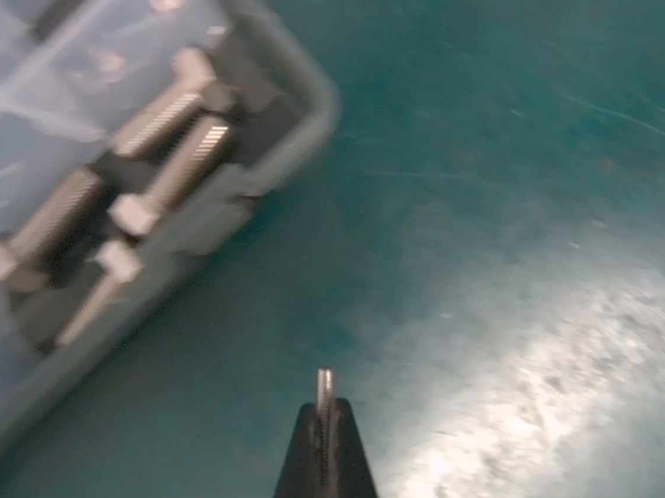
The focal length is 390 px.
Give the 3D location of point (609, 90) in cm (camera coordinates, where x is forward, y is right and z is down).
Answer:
(14.6, 10.3, -5.6)

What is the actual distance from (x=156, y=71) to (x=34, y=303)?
0.09m

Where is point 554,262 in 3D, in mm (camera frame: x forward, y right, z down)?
(152, 83, 4)

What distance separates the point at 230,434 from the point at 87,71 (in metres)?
0.14

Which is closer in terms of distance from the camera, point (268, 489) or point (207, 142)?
point (207, 142)

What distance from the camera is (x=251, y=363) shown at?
16.3 centimetres

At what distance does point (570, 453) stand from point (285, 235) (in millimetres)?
130

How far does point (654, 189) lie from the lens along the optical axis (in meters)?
0.15

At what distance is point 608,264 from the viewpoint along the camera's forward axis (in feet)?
0.49

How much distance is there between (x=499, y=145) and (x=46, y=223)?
0.17 meters

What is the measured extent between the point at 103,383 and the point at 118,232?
0.06 metres

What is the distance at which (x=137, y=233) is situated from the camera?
139mm

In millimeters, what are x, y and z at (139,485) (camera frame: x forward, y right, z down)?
(171, -80, 90)

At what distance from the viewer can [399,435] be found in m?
0.16

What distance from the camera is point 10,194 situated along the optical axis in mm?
134

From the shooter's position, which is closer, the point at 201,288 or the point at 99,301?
the point at 99,301

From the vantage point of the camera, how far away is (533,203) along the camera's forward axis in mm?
151

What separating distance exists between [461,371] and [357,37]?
0.422ft

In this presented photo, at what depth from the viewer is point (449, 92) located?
0.15m

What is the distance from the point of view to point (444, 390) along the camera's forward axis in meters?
0.16
